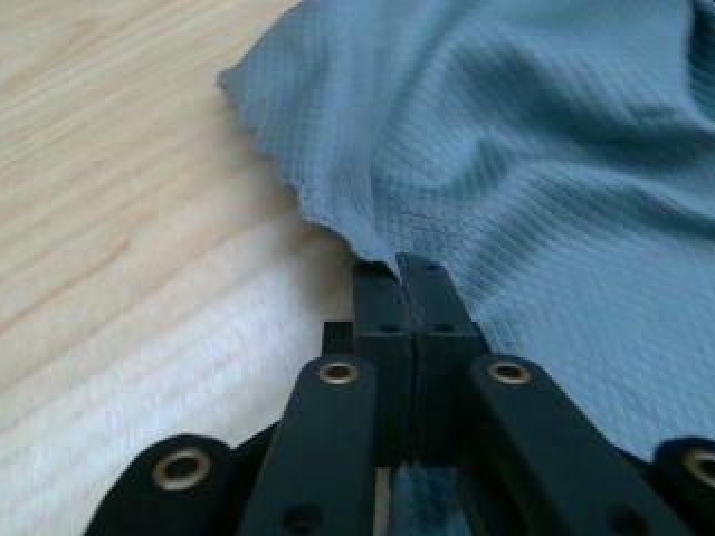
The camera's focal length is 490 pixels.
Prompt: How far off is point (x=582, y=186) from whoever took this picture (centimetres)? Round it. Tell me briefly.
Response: The estimated depth of point (x=582, y=186) from the camera is 11 centimetres.

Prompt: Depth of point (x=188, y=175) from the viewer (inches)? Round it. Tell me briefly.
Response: Along the camera's viewing axis, point (x=188, y=175) is 5 inches out.

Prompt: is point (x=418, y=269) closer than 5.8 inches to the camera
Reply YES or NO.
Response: YES

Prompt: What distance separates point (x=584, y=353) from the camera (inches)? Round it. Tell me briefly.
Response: The camera sees point (x=584, y=353) at a depth of 4 inches.

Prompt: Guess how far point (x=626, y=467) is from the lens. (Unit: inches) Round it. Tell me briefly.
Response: Point (x=626, y=467) lies at roughly 2 inches from the camera.

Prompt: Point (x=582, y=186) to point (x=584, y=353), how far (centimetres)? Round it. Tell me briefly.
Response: Point (x=582, y=186) and point (x=584, y=353) are 4 centimetres apart.

